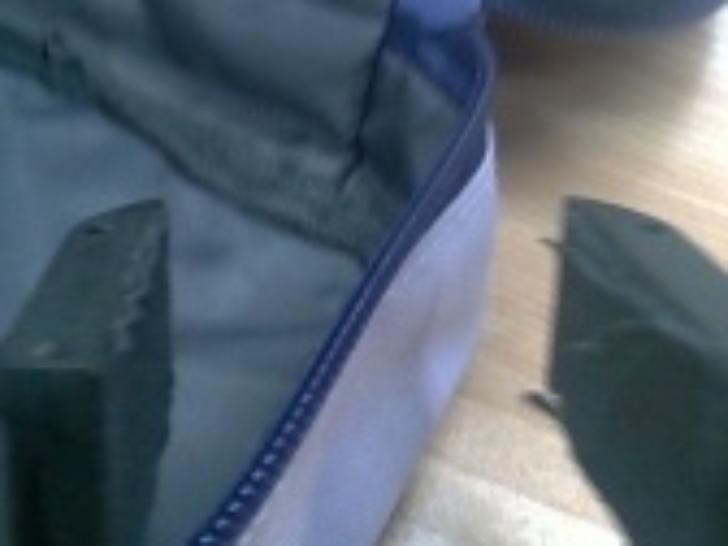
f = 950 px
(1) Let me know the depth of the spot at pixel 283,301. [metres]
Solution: 0.144
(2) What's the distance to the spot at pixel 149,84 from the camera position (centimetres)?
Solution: 16.6
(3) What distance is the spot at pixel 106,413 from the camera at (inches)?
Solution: 2.8
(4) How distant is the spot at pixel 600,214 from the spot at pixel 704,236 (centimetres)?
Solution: 7.8
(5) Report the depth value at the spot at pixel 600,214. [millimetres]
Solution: 96
